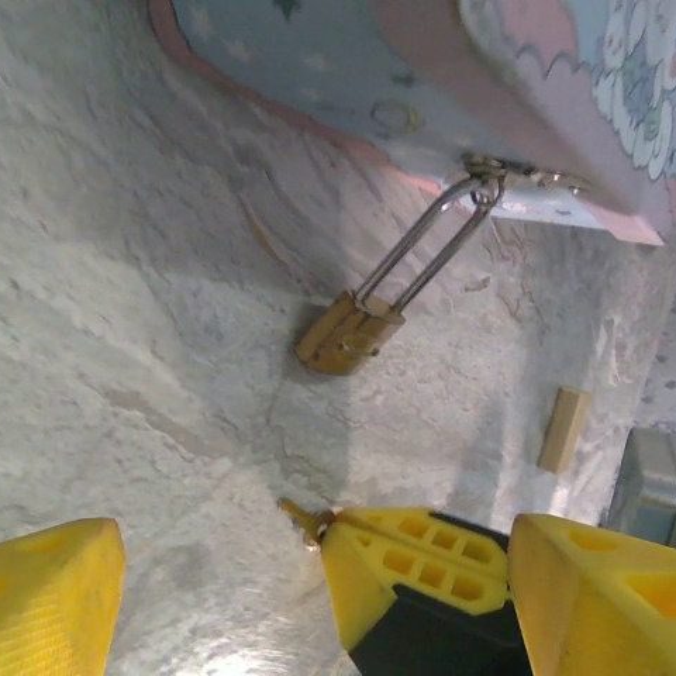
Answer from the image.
Q: Does a tool sliding straight from the brass padlock to the small wooden block located at (x=565, y=430) move toward the image's left edge?
A: No.
Q: On a mirror-reversed display of this view, which side of the brass padlock would the small wooden block located at (x=565, y=430) show up on, right or left?
A: Left.
Q: Would it be accurate to say the brass padlock is farther from the camera than the small wooden block located at (x=565, y=430)?
A: No.
Q: Would a student be correct in claiming the camera is closer to the brass padlock than to the small wooden block located at (x=565, y=430)?
A: Yes.
